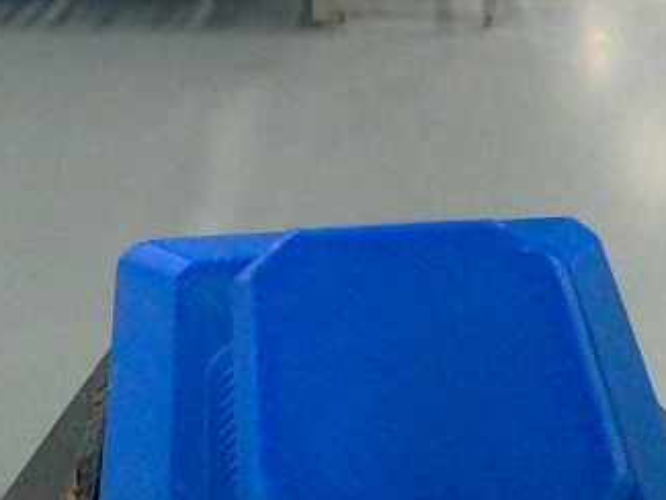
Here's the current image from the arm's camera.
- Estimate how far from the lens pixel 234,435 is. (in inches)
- about 2.5 in
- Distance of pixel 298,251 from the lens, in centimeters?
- about 7.1 cm
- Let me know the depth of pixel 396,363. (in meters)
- about 0.068 m
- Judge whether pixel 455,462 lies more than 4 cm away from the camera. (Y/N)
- Y
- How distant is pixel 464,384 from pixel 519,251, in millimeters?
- about 14 mm
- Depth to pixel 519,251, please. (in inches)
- about 2.9 in
